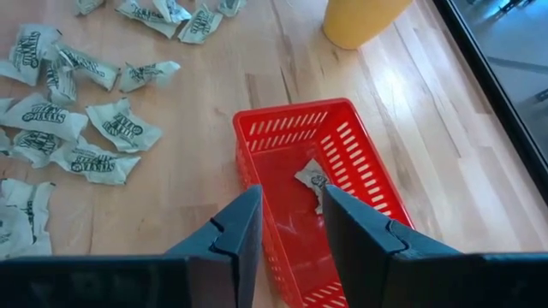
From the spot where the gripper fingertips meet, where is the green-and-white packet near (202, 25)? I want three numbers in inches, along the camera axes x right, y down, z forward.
[-3.3, -6.0, 7.2]

